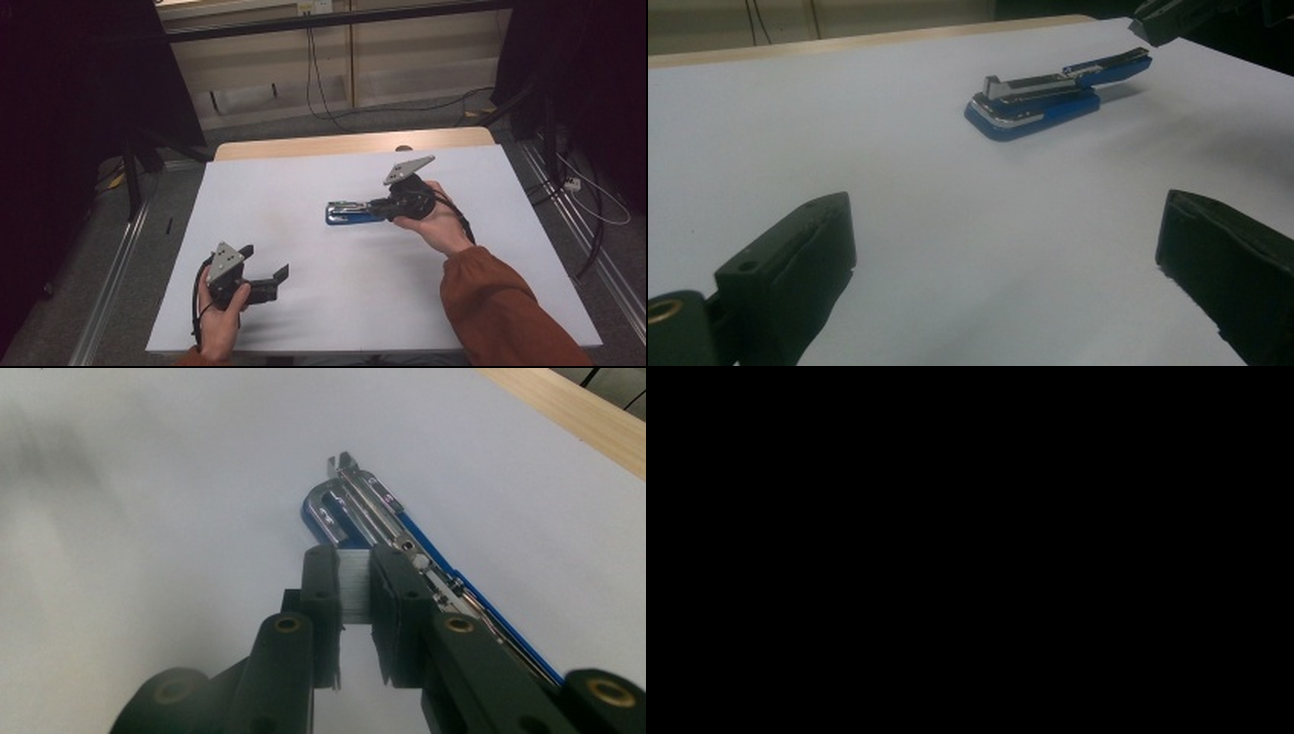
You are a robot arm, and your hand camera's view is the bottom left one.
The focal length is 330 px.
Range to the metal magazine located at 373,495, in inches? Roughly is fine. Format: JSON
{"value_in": 8}
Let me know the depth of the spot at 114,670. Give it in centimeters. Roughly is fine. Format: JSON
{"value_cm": 18}
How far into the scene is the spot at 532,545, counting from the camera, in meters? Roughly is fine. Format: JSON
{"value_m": 0.21}
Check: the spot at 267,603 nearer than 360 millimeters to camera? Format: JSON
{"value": true}
